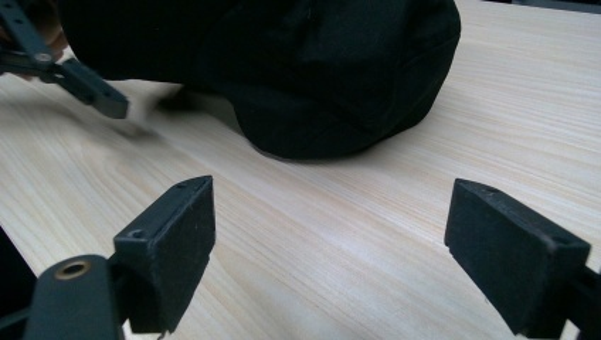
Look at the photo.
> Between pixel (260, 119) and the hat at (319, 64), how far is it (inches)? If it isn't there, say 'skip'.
The vector from the hat at (319, 64) to pixel (260, 119) has a length of 2.3 in.
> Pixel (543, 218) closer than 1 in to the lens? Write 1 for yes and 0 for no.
0
